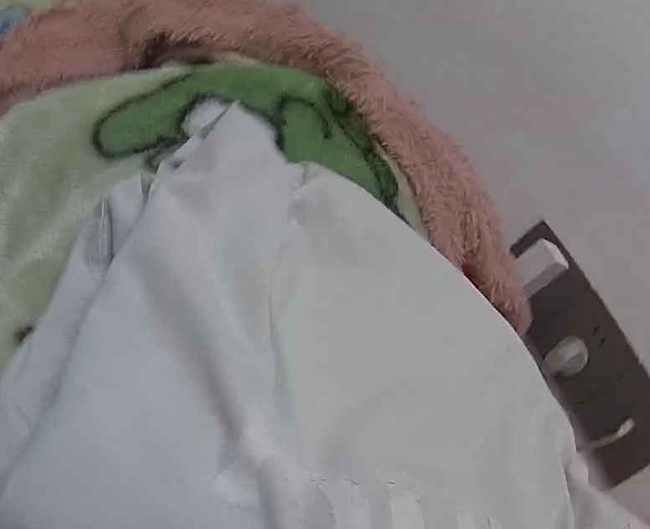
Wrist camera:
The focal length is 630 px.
For this image, determine the depth of pixel [461, 18]. Roughly is fine.
0.72 m
pixel [329, 71] vs pixel [615, 65], which is further away
pixel [615, 65]
For pixel [412, 175] and pixel [561, 320], which is farther from the camera?
pixel [561, 320]
I want to know how far pixel [329, 71] is from pixel [561, 320]. Roughly is fine.
0.34 m
